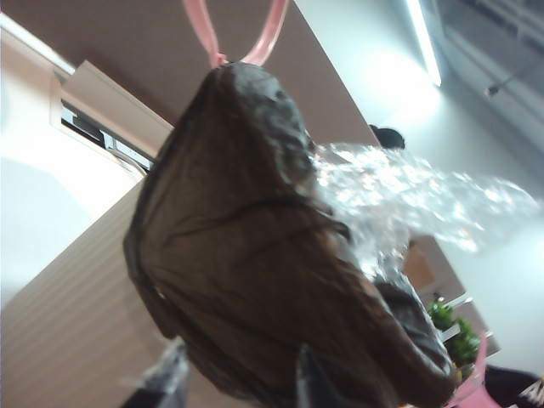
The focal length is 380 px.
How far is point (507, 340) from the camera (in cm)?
396.1
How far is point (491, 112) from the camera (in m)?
5.082
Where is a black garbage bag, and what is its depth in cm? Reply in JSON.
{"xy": [242, 268], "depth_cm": 16.2}
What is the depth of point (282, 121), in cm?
18.6
